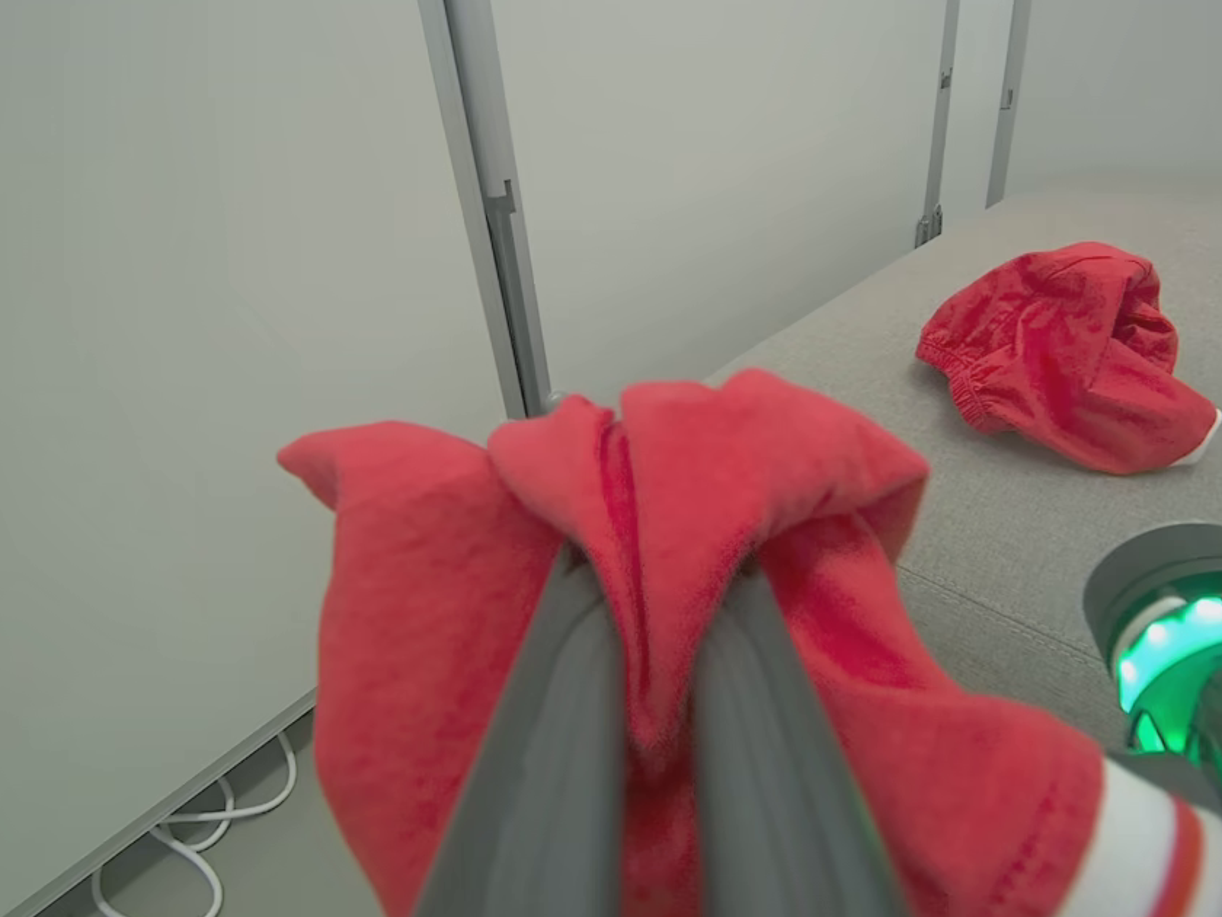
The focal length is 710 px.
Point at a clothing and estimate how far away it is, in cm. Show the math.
Location: (1052, 338)
Opposite edges: (1012, 261), (1106, 471)
Apparent size = sqrt((1106 - 1012)^2 + (471 - 261)^2) = 230 px
Actual size ≈ 15.6 cm
Depth = focal length * actual size / apparent size = 710 * 15.6 / 230 = 48.2 cm
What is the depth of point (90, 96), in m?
0.45
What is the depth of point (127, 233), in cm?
49.2
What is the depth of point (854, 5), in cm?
108.6
